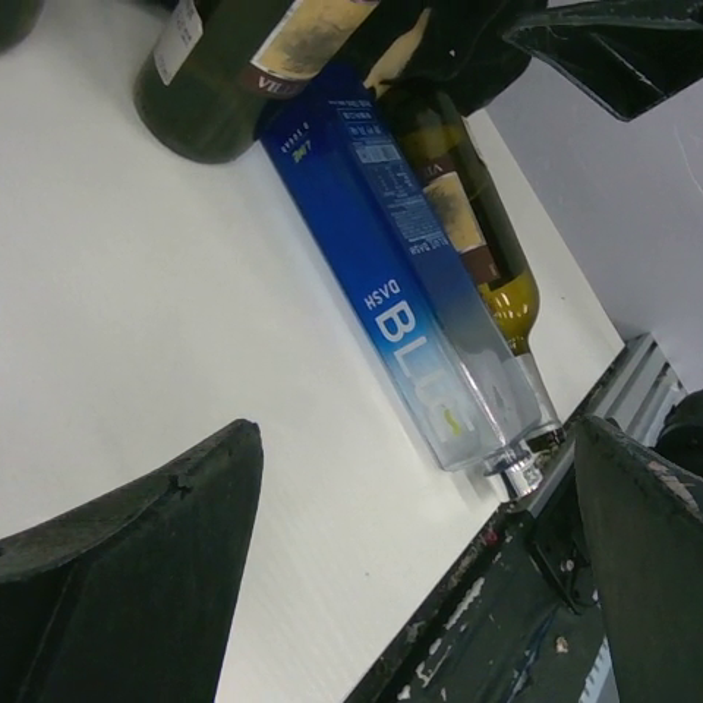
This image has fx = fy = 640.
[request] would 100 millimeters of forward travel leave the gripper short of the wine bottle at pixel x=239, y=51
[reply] yes
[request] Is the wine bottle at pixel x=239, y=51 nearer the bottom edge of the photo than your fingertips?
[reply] no
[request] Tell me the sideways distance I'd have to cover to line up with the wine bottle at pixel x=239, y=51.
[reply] left: 89 millimeters
